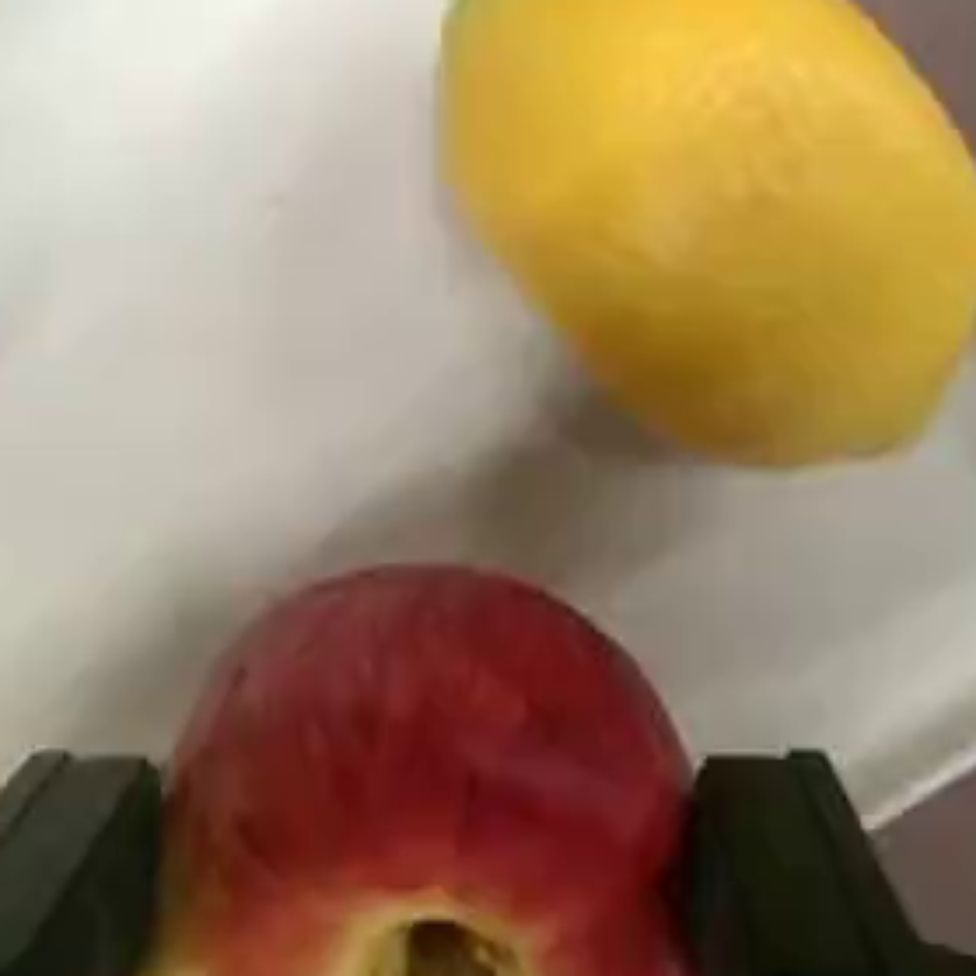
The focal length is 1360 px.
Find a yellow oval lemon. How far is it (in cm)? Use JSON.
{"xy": [701, 159], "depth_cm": 16.1}
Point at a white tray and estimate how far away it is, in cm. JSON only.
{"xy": [26, 162], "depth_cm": 21.7}
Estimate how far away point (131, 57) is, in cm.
21.4
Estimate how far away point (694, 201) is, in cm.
16.2
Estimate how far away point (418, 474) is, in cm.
22.8
